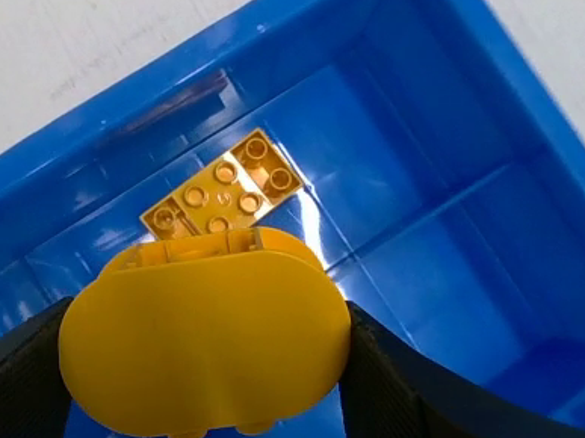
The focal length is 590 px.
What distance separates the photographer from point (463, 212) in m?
0.270

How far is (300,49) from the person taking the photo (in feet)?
0.769

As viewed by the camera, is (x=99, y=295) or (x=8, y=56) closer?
(x=99, y=295)

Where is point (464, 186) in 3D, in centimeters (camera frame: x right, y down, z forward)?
(7.2, -1.3, 26.0)

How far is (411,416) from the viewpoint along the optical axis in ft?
0.290

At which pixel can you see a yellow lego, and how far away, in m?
[203,367], 0.121 m

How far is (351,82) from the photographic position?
0.281 m

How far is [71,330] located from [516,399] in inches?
7.40

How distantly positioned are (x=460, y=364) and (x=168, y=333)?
18.7cm

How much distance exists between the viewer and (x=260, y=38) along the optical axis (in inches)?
7.82

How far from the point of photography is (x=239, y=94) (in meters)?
0.238

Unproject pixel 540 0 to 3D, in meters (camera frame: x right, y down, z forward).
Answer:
(0.121, -0.107, 0.309)

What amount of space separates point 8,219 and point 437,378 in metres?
0.158

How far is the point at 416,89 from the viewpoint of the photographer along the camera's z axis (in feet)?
0.828

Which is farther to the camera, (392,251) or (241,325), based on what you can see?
(392,251)

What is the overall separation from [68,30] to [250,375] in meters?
0.215

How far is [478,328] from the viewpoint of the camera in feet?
0.904
